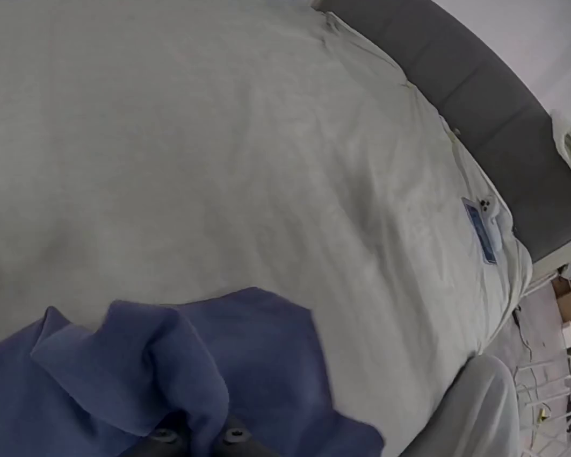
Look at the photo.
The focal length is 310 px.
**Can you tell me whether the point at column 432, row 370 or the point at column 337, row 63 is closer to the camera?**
The point at column 432, row 370.

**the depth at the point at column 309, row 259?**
Around 31.0 cm.

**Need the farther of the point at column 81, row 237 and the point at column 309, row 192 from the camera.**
The point at column 309, row 192.

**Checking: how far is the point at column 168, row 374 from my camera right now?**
Around 10.2 cm.

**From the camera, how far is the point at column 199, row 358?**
Around 10.7 cm.

